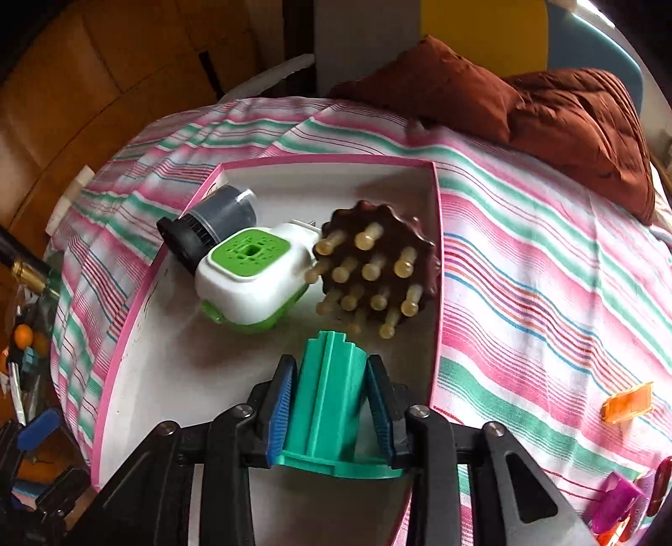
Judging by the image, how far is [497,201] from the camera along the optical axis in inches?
6.91

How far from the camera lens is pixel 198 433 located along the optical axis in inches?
2.67

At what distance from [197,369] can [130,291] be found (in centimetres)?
13.2

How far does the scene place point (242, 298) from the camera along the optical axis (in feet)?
0.366

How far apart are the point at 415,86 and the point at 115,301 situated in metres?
0.392

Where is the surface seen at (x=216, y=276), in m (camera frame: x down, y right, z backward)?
(-0.008, -0.054, -0.114)

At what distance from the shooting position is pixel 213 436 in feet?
0.205

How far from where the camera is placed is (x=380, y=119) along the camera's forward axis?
0.833ft

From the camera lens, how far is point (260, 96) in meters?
0.574

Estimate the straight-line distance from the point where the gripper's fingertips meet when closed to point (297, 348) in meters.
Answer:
0.025

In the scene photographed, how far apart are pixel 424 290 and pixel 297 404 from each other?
7.2 centimetres

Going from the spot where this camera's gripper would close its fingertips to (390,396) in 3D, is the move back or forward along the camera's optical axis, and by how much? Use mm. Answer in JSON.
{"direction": "back", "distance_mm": 42}

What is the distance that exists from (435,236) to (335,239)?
6.5cm

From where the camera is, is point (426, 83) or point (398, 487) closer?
point (398, 487)

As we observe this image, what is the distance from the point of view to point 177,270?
7.10 inches

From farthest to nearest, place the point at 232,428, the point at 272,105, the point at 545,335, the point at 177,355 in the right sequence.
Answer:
the point at 272,105
the point at 177,355
the point at 545,335
the point at 232,428

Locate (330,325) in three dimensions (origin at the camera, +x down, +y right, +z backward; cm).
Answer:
(1.8, 0.0, -14.6)

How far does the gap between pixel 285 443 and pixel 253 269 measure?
7.7 centimetres

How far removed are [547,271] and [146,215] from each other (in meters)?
0.421

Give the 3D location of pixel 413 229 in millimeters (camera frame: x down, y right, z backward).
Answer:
(-26, 35, -101)

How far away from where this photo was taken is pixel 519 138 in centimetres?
18.6

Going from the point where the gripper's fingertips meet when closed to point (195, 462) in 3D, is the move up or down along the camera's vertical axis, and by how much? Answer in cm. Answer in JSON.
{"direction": "down", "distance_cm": 1.8}

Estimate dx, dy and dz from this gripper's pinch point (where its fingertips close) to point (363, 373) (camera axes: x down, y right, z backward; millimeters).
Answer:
(-2, 13, 22)

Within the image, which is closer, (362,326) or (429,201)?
(362,326)

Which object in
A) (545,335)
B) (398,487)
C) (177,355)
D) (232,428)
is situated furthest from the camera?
(177,355)

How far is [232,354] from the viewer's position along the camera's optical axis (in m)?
0.147
